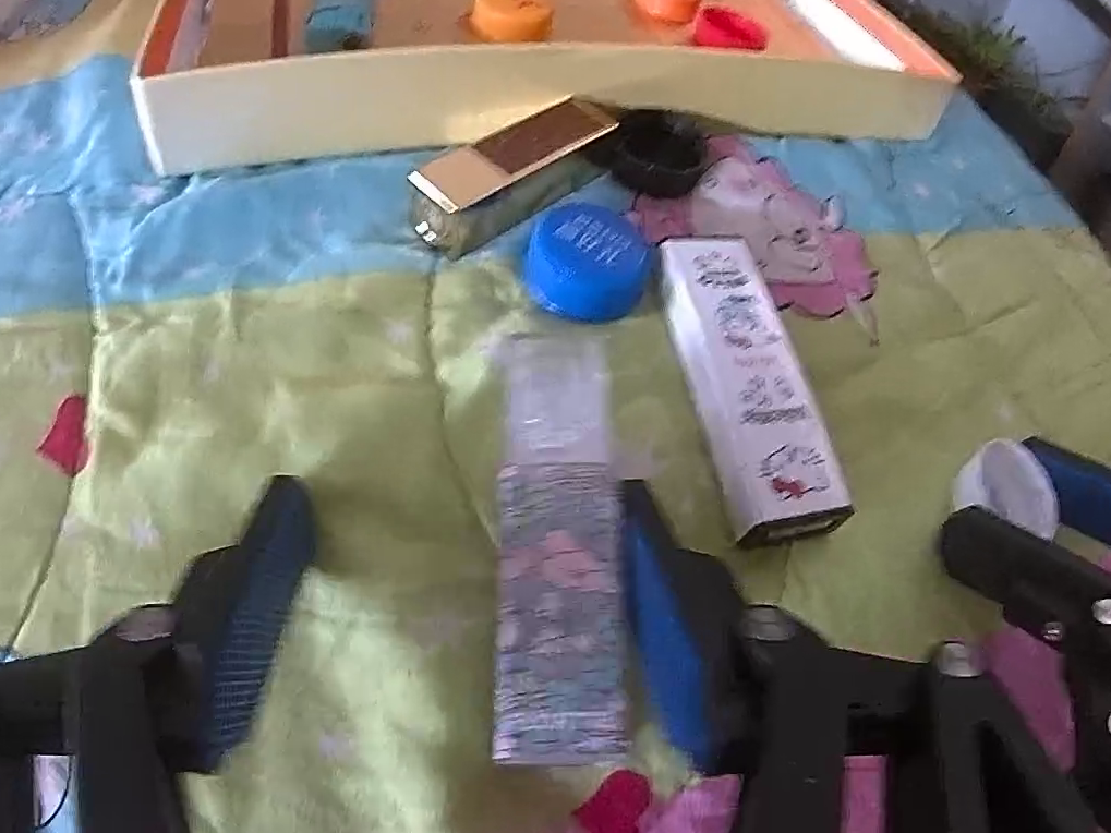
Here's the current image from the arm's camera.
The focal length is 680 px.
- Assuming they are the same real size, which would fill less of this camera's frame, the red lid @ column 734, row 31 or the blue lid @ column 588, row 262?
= the red lid
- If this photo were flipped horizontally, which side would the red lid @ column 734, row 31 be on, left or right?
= left
